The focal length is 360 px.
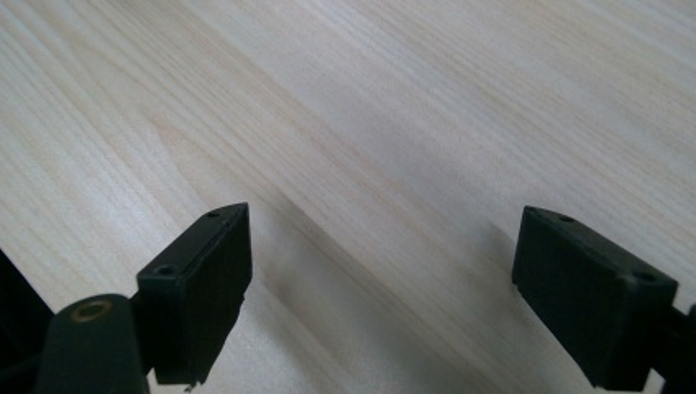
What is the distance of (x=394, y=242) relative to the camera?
0.357 feet

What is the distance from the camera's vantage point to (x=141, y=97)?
0.127 m

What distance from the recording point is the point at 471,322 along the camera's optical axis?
0.338 feet

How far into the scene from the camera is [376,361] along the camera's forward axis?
0.104 m

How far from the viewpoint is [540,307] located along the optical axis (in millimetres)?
80

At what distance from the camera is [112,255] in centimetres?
11.8

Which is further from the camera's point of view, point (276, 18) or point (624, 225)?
point (276, 18)

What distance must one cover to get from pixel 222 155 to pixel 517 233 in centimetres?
9.7

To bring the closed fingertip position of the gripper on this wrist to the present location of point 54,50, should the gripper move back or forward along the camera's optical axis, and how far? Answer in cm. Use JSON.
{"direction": "forward", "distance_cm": 2.3}

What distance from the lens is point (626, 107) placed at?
0.355 feet

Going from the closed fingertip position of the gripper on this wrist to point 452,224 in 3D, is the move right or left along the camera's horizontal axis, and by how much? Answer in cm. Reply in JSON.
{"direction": "right", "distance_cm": 2.3}

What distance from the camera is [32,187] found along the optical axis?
0.126 m

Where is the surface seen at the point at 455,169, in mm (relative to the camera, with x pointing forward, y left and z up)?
(111, -33, 8)

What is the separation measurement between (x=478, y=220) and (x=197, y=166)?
3.65 inches

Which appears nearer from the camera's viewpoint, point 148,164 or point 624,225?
point 624,225

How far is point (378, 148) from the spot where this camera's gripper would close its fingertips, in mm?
22

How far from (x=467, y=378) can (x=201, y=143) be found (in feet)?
0.365

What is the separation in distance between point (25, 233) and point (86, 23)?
0.266ft

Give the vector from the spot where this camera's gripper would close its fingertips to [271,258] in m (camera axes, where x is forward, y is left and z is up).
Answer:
(0.000, 0.033, -0.013)

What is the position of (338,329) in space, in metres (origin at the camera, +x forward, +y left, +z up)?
(0.107, 0.003, -0.040)

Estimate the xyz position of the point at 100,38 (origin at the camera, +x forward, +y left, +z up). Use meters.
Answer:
(0.134, 0.093, 0.060)

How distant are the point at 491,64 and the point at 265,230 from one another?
9.1cm

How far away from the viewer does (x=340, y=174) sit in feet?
0.375

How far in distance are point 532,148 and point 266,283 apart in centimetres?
9.2
